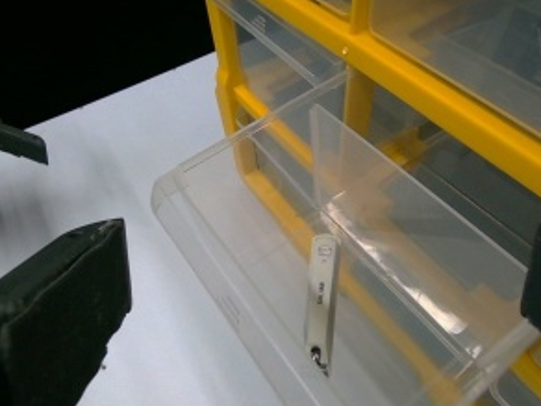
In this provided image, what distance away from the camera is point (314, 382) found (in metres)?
0.11

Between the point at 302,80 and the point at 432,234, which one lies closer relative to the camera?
the point at 432,234

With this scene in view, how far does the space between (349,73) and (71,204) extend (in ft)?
1.10

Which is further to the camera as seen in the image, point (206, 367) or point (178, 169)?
point (206, 367)

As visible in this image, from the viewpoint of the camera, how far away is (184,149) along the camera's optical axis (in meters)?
0.45

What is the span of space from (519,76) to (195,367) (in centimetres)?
27.9

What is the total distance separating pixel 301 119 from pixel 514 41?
86mm

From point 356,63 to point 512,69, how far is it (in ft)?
0.21

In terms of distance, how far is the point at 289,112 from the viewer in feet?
0.56

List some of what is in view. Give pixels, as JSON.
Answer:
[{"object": "pulled-out clear drawer", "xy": [264, 258]}, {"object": "small white clip", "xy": [323, 301]}]

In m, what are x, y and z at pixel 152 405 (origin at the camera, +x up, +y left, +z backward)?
(-0.145, 0.084, -0.292)

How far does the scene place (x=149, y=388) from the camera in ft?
0.98

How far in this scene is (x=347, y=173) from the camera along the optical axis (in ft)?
0.60

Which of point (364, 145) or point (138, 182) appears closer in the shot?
point (364, 145)

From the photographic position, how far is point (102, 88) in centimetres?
64.9

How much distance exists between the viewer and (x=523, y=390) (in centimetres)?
18.2

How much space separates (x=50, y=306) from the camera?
0.209 ft

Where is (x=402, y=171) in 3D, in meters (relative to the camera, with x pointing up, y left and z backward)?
(0.012, -0.049, -0.147)
